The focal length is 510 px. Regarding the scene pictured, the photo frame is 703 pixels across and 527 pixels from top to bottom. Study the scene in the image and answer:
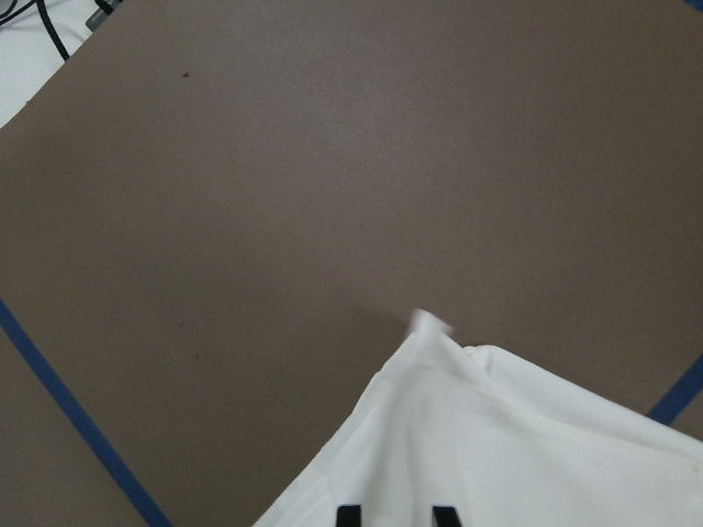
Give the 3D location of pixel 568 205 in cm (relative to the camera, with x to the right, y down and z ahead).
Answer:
(11.1, -2.9, 26.2)

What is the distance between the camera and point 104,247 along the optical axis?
309 millimetres

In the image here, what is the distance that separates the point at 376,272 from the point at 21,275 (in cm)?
22.4

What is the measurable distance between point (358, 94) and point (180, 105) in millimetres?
114

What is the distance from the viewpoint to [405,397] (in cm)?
25.6

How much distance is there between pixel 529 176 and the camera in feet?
0.880

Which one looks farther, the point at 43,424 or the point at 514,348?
the point at 43,424

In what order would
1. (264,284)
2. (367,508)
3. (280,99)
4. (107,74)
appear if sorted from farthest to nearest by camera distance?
(107,74)
(280,99)
(264,284)
(367,508)

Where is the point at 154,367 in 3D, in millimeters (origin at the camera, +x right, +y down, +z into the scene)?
(-112, 60, 288)

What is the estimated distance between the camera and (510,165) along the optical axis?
271mm

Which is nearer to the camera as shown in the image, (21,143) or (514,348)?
(514,348)

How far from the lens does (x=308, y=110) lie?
0.301 metres

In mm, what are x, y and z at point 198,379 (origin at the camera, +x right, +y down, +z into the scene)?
(-86, 65, 281)

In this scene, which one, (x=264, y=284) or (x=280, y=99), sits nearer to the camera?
(x=264, y=284)

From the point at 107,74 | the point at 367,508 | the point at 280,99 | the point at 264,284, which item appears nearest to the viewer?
the point at 367,508

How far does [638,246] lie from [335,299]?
0.155 metres

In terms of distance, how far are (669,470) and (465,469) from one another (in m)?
0.090

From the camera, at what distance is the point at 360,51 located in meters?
0.302

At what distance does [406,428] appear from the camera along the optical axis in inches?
9.86

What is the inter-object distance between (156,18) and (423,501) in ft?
1.095

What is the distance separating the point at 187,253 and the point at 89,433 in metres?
0.115

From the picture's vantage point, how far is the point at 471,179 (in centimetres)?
27.4

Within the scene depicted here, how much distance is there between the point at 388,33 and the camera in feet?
0.987
